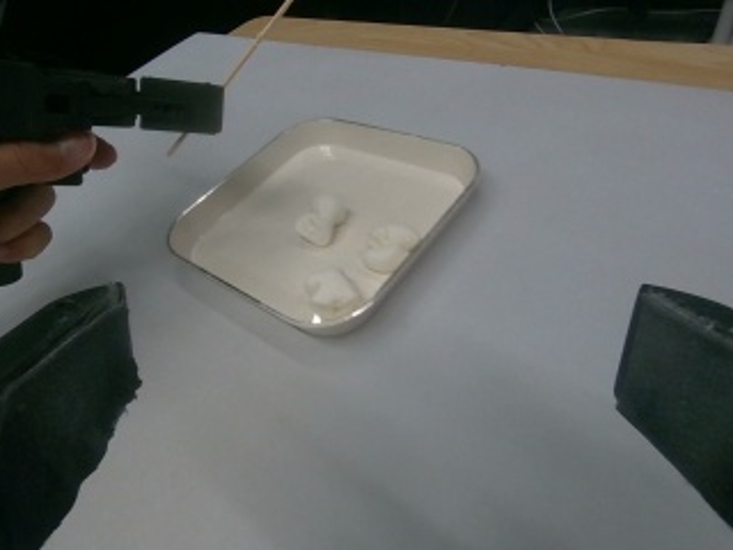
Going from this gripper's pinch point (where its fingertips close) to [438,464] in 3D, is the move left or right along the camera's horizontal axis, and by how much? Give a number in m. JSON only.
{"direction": "right", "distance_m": 0.029}

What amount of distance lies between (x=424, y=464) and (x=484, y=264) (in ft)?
0.351

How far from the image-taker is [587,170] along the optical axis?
0.957 feet

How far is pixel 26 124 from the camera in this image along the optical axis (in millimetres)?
193

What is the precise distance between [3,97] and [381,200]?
0.196 metres

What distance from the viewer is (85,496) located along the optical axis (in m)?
0.208

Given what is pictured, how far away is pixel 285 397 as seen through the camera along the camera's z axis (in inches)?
8.87

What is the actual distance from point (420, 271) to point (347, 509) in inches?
4.83

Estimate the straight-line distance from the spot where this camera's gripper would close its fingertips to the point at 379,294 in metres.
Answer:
0.121

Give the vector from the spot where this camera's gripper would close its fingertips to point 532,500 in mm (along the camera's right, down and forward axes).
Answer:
(60, 71, 68)

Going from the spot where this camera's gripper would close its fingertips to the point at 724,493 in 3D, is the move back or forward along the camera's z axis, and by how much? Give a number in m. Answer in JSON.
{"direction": "back", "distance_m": 0.039}

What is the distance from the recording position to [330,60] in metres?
0.458

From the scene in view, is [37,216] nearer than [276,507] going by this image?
No

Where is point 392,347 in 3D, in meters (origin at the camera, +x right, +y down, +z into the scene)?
(0.012, 0.034, 0.234)

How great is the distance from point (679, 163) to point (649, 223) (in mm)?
52

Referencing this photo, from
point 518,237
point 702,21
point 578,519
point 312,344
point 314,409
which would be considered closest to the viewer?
point 578,519

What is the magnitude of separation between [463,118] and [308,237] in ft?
0.485

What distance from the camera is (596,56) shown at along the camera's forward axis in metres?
0.411

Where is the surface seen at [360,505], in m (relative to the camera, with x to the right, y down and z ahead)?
(-0.002, 0.088, 0.189)

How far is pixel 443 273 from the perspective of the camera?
259 mm

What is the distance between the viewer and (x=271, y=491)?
19.7cm

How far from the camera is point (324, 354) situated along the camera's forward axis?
0.781 ft

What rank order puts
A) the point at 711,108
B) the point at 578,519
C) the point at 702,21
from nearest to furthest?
1. the point at 578,519
2. the point at 711,108
3. the point at 702,21

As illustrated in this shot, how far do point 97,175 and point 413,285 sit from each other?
30.3cm

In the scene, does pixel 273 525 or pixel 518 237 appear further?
pixel 518 237

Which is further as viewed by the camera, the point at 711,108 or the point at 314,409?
the point at 711,108

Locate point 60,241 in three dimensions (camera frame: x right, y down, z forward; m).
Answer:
(-0.223, -0.024, 0.343)
